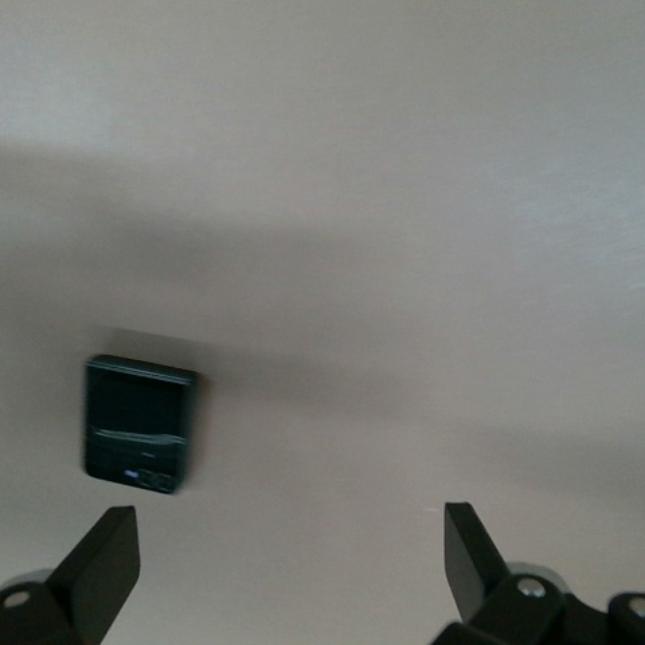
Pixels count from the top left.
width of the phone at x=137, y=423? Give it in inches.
roughly 2.8 in
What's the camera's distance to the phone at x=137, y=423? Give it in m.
The phone at x=137, y=423 sits about 0.334 m away.
